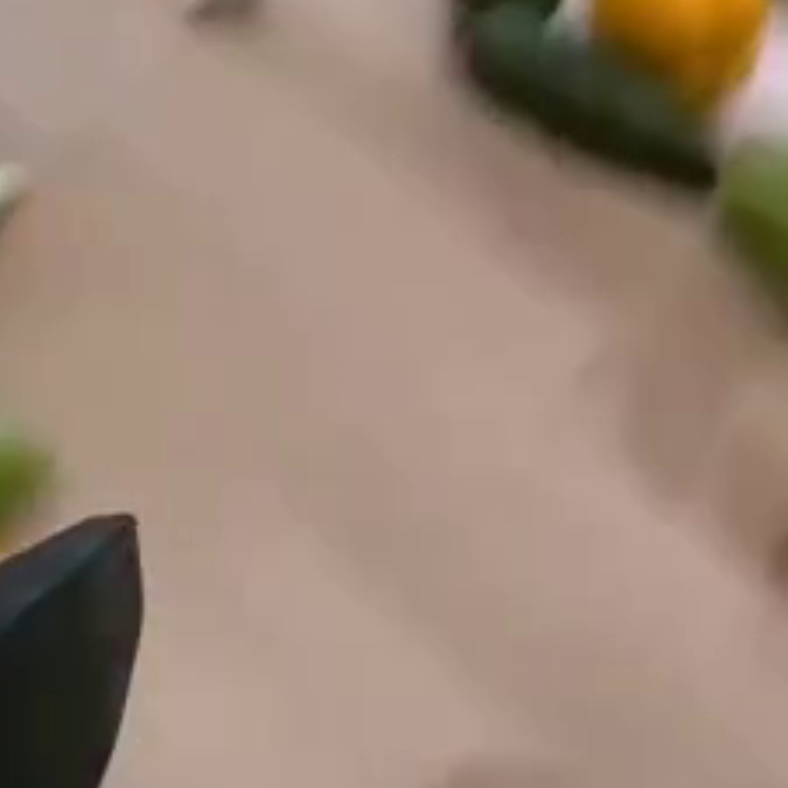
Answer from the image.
how long is the dark cucumber near (537,68) actually, not in the image
1: 370 millimetres
2: 213 millimetres
3: 644 millimetres
4: 123 millimetres
Answer: 4
width of the dark cucumber near (537,68)?
1: 66 millimetres
2: 40 millimetres
3: 24 millimetres
4: 110 millimetres
Answer: 2
Give me the range from the camera to the dark cucumber near (537,68).
1: 722 millimetres
2: 488 millimetres
Answer: 2
